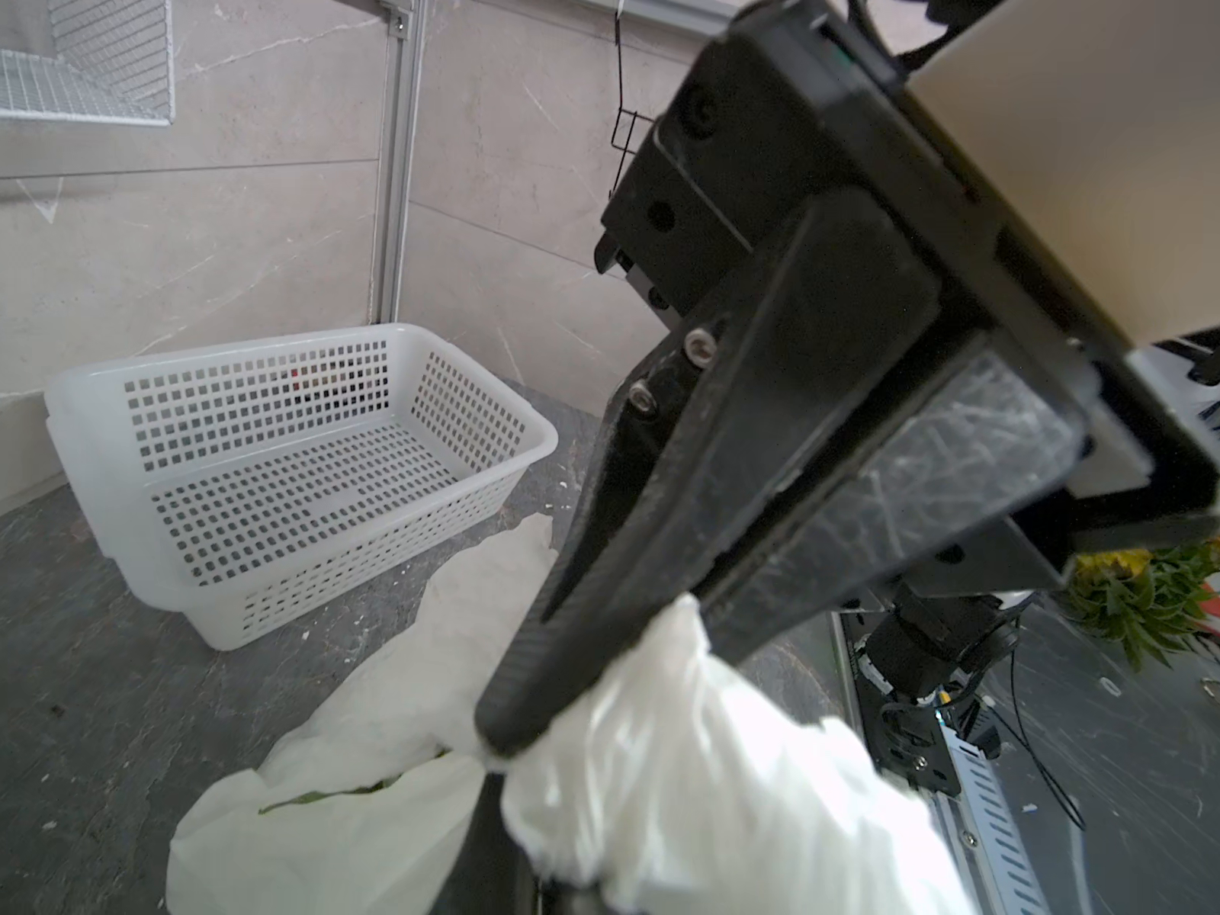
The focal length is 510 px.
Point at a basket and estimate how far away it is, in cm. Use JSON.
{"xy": [272, 465], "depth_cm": 51.7}
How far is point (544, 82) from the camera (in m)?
0.661
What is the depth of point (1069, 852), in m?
0.413
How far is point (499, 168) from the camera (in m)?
0.719
